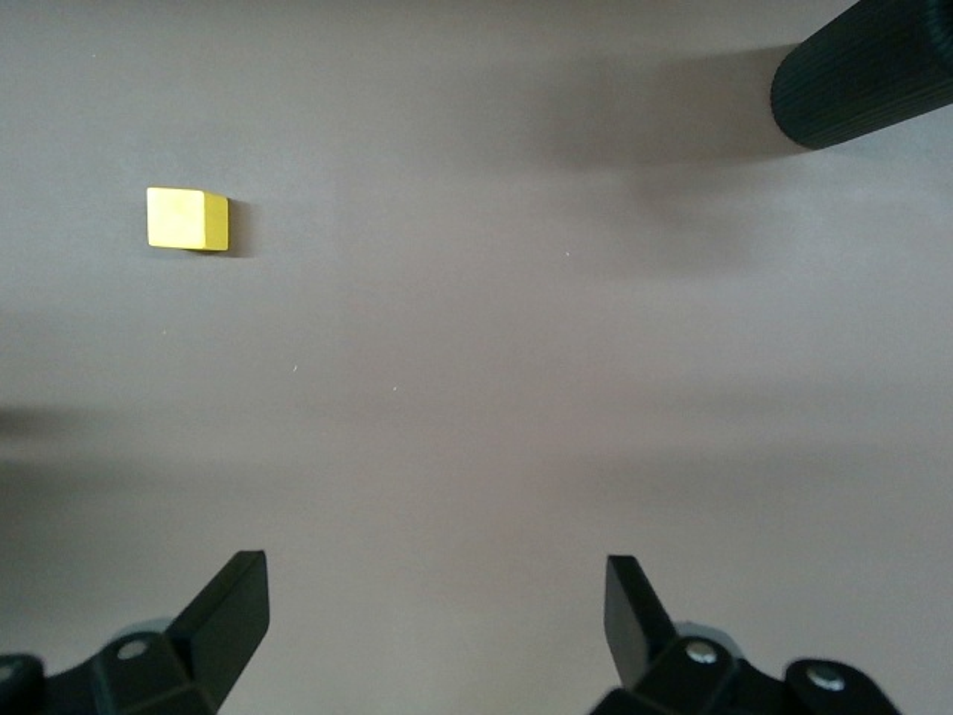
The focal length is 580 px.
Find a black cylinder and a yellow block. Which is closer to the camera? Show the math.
Black cylinder: pixel (871, 72), depth ≈ 37.1 cm
Yellow block: pixel (188, 219), depth ≈ 48.5 cm
Comparison: 37.1 < 48.5
Closer to the camera: black cylinder
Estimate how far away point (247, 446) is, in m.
0.567
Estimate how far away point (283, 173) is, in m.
0.527
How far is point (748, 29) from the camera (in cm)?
50.1
